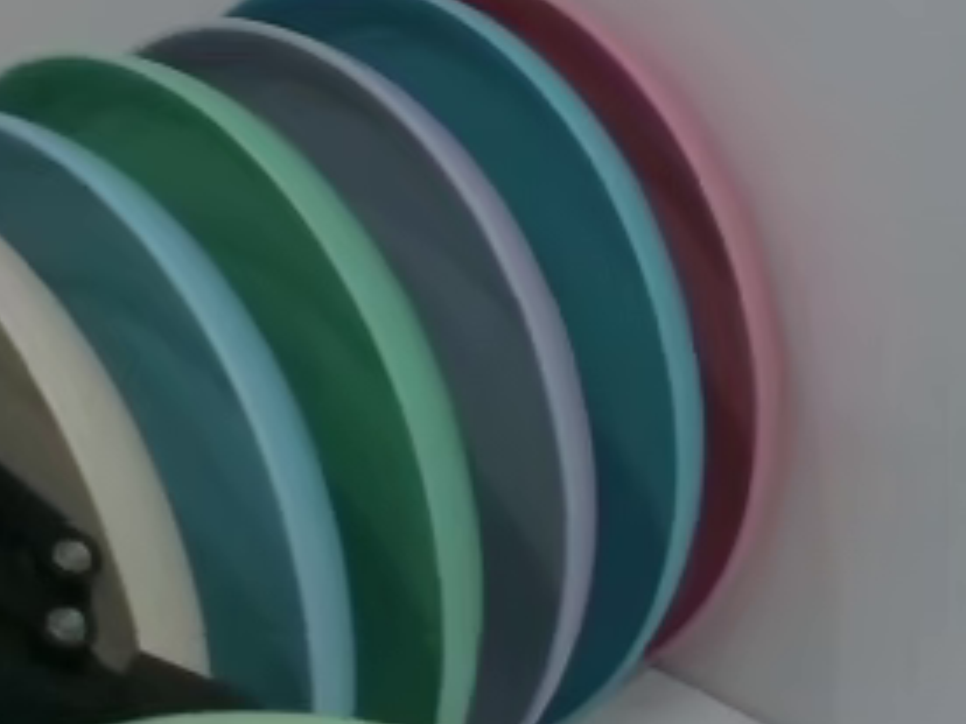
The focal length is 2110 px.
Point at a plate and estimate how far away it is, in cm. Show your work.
Pixel: (285, 239)
Endpoints: (107, 64), (479, 653)
Apparent span = √((479 − 107)² + (653 − 64)²) = 697 px
Physical span ≈ 14.1 cm
Distance = focal length × physical span ÷ apparent span = 2110 × 14.1 ÷ 697 = 42.7 cm
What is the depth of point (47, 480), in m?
0.362
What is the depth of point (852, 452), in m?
0.498
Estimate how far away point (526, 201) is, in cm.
45.7
